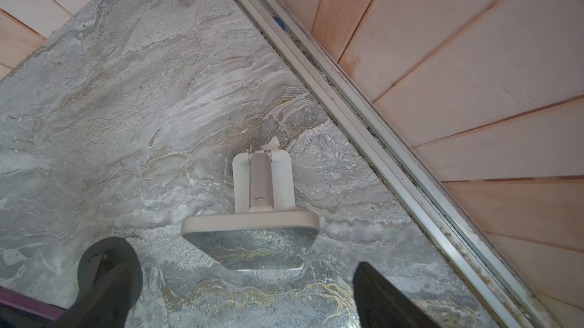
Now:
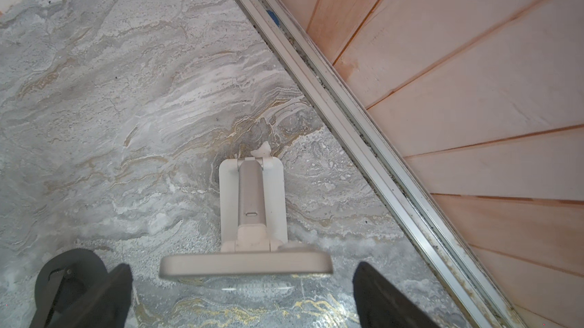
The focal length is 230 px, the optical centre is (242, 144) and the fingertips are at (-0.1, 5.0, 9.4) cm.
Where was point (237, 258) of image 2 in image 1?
[242, 217]
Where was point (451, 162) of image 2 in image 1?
[455, 147]
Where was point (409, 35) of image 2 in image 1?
[402, 30]
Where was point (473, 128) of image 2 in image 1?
[470, 112]
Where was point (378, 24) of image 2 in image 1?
[373, 21]
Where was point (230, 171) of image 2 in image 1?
[242, 164]
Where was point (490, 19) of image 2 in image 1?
[469, 10]
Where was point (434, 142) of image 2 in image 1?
[438, 130]
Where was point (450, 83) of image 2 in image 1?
[444, 71]
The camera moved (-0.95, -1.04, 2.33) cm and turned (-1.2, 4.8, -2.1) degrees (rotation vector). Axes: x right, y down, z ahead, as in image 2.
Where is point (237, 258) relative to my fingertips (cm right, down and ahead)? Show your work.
Match in image 1: (242, 217)
Lens distortion: small
Corrected for the turn = (242, 217) rotated by (1.2, -4.8, 2.1) degrees = (220, 212)
Parallax in y = 212 - 258 = -46 px
Pixels from centre = 212 - 144 = 68 px
Depth = (focal length * move down - pixels from centre * move ahead) / parallax = (230 * (-1.04) - 68 * 2.33) / (-46) = (-239.2 - 158.44) / (-46) = -397.64 / (-46) = 8.6 cm
Right of the camera ~ -0.2 cm
Down from the camera ~ 4.0 cm
Offset = (right, down, depth) - fingertips = (-0.2, 4.0, 8.6) - (-0.1, 5.0, 9.4) = (-0.1, -1.0, -0.8) cm
If I closed now, would that point be between the fingertips? maybe
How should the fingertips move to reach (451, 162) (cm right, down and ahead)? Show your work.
Match in image 1: (455, 147)
Lens distortion: small
Corrected for the turn = (455, 147) rotated by (1.2, -4.8, 2.1) degrees = (421, 149)
Parallax in x = 421 - 451 = -30 px
Pixels from centre = 421 - 242 = 179 px
Depth = (focal length * move right - pixels from centre * move ahead) / parallax = (230 * (-0.95) - 179 * 2.33) / (-30) = (-218.5 - 417.07) / (-30) = -635.57 / (-30) = 21.2 cm
Right of the camera ~ 19.5 cm
Down from the camera ~ 1.5 cm
Offset = (right, down, depth) - fingertips = (19.5, 1.5, 21.2) - (-0.1, 5.0, 9.4) = (19.6, -3.5, 11.8) cm
If I closed now, would that point be between the fingertips? no
